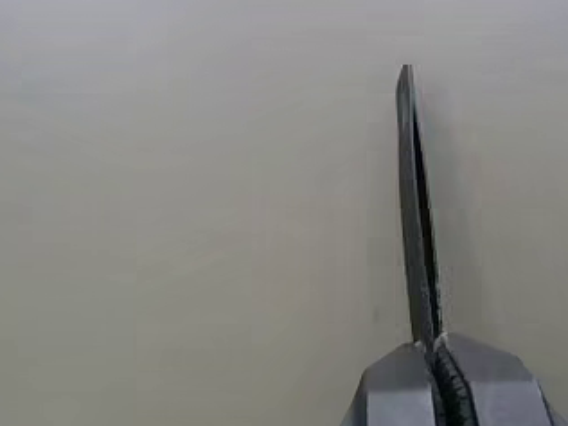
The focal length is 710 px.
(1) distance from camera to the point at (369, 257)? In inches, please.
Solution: 5.1 inches
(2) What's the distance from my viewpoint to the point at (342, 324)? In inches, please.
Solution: 4.7 inches
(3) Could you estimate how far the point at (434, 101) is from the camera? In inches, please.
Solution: 6.3 inches
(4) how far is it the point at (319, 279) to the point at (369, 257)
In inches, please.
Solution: 0.4 inches
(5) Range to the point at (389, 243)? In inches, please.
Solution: 5.1 inches
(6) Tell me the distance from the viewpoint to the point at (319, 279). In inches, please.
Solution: 5.0 inches
